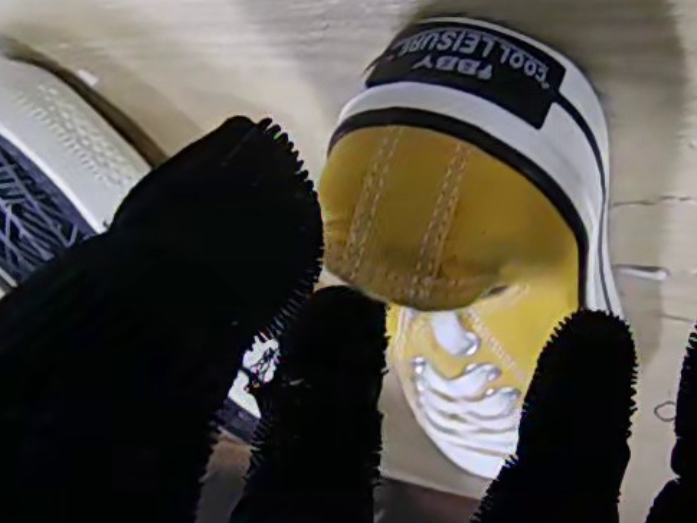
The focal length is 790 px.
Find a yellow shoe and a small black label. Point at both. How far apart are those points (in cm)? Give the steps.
Yellow shoe: pixel (464, 175), depth: about 15.5 cm
Small black label: pixel (458, 55), depth: about 17.1 cm
Difference across the image: about 2.7 cm
Depth difference = 17.1 - 15.5 = 1.6 cm
Distance = sqrt(difference across the image^2 + depth difference^2) = sqrt(2.7^2 + 1.6^2) = 3.1 cm
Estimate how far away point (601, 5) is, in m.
0.167
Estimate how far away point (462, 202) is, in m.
0.154
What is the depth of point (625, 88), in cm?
18.7
